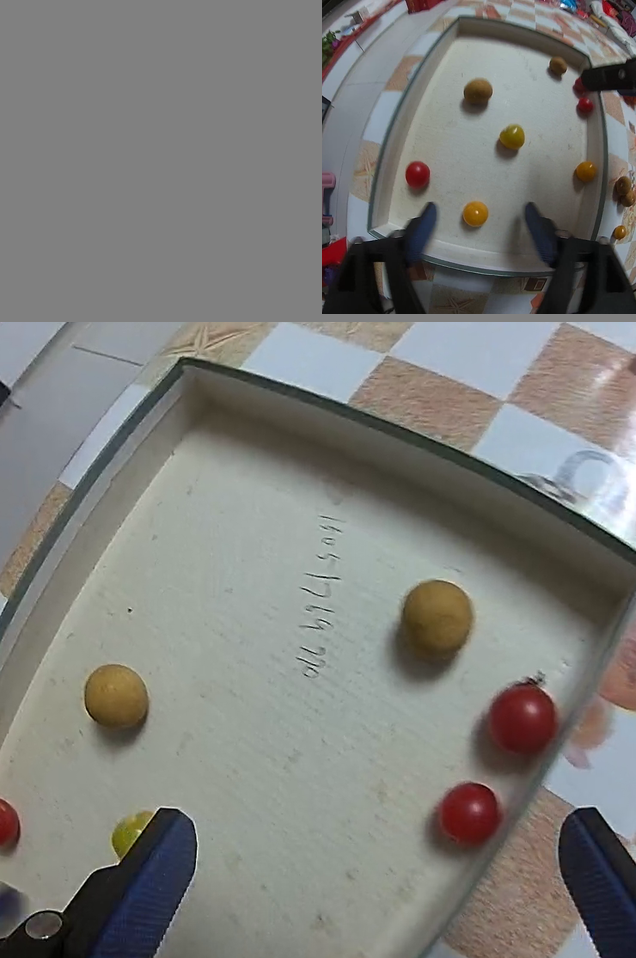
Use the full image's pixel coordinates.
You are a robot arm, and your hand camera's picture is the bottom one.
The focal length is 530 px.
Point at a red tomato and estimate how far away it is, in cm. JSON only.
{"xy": [468, 813], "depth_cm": 15.9}
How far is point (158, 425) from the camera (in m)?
0.20
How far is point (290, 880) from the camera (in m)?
0.18
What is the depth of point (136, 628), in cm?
20.5
